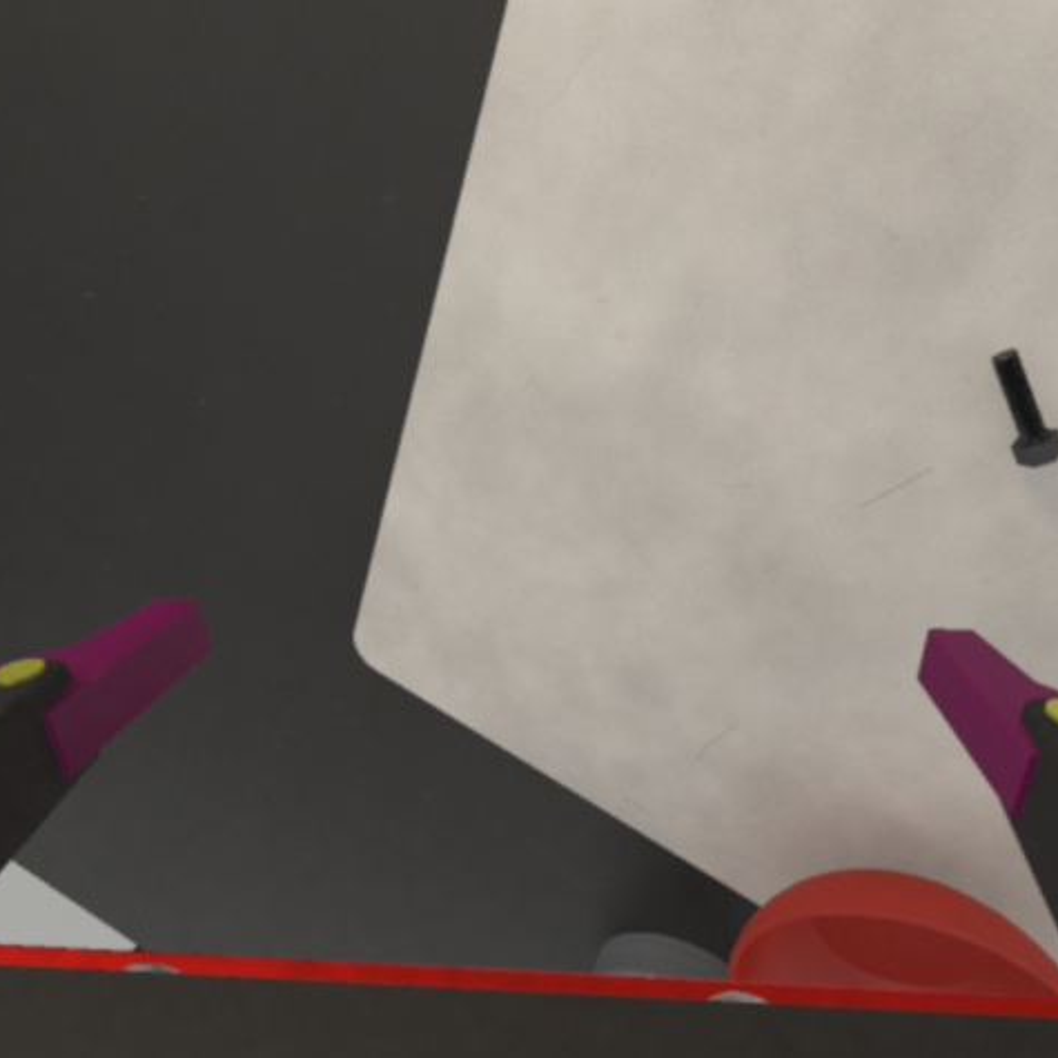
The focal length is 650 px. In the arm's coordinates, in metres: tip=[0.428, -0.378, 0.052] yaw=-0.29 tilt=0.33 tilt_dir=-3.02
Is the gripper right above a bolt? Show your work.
Bolt: at (1025, 415)
Where the gripper would land: (713, 411)
Gap right in the picture ≈ 0.077 m
Gap up in the picture ≈ 0.011 m
Picture right, in the arm's axes = (cos(yaw), sin(yaw)) = (cos(-0.29), sin(-0.29)) = (0.958, -0.286)
Picture up, in the arm's axes = (-sin(yaw), cos(yaw)) = (0.286, 0.958)
Move = gap right · picture right + gap up · picture up = 0.077 · (0.958, -0.286) + 0.011 · (0.286, 0.958) = (0.077, -0.011) m
Target = tip + move = (0.428, -0.378) + (0.077, -0.011) = (0.505, -0.389) m
Distance to move = √(0.077² + (-0.011)²) = 0.078 m
Lined up (within 0.02 m)? 0.078 ≥ 0.02, so no
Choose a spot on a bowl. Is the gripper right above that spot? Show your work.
Bowl: at (892, 943)
Where the gripper would land: (713, 411)
Gap right in the picture ≈ 0.093 m
Gap up in the picture ≈ -0.210 m
Picture right, in the arm's axes = (cos(yaw), sin(yaw)) = (cos(-0.29), sin(-0.29)) = (0.958, -0.286)
Picture up, in the arm's axes = (-sin(yaw), cos(yaw)) = (0.286, 0.958)
Move = gap right · picture right + gap up · picture up = 0.093 · (0.958, -0.286) + (-0.210) · (0.286, 0.958) = (0.029, -0.228) m
Target = tip + move = (0.428, -0.378) + (0.029, -0.228) = (0.457, -0.606) m
Distance to move = √(0.029² + (-0.228)²) = 0.230 m
Lined up (within 0.02 m)? 0.230 ≥ 0.02, so no
